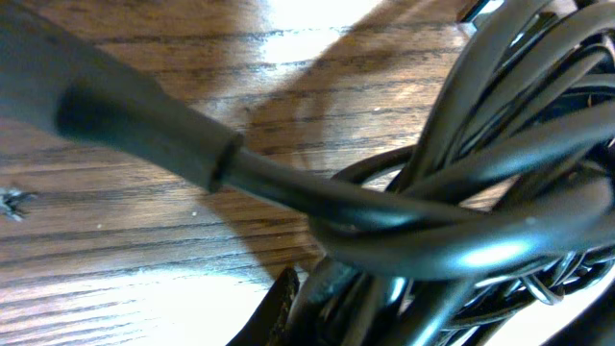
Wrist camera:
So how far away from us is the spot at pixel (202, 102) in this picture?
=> 0.06 m
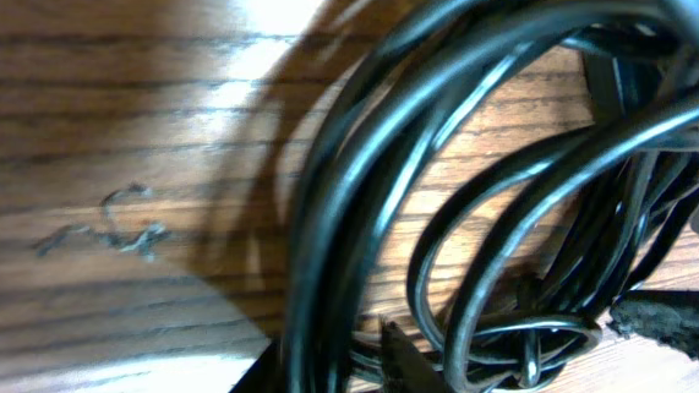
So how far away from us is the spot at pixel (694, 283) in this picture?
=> 0.20 m
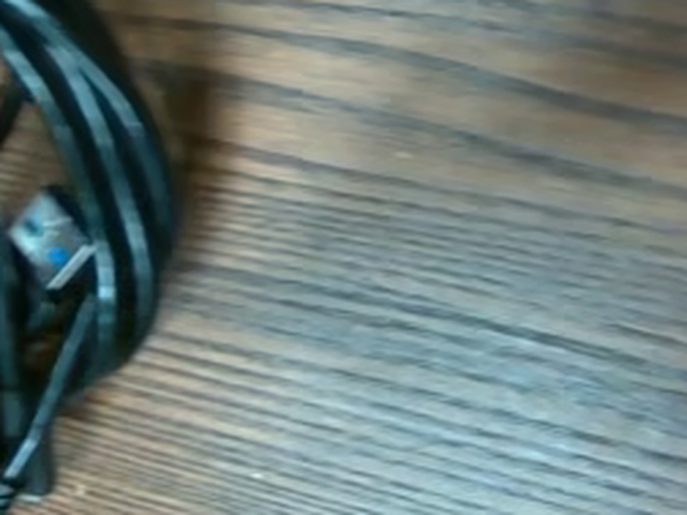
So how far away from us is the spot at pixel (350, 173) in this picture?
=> 0.14 m
